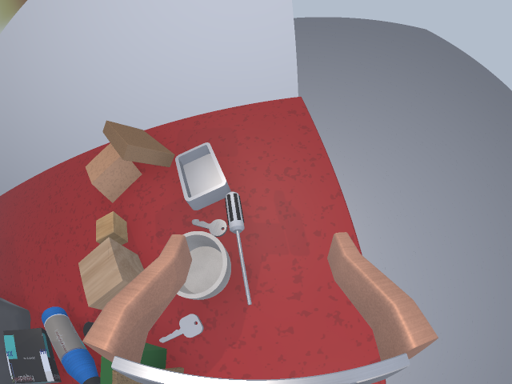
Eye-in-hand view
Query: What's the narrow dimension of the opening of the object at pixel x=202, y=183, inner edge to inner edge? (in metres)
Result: roughly 0.05 m
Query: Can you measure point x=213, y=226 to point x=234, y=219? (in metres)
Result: roughly 0.03 m
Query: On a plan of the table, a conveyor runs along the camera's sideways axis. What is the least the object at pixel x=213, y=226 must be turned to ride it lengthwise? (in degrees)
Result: roughly 26°
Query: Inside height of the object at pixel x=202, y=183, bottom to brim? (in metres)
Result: roughly 0.02 m
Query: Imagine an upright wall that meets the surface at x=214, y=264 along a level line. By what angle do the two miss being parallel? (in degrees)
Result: roughly 90°
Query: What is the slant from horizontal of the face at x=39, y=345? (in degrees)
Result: roughly 37°
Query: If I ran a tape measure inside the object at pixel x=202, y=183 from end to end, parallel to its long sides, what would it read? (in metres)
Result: roughly 0.08 m
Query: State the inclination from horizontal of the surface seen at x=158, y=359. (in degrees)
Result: roughly 90°
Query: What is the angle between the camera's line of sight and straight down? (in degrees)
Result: roughly 35°
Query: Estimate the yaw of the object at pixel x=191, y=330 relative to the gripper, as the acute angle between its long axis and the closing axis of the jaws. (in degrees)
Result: roughly 32°
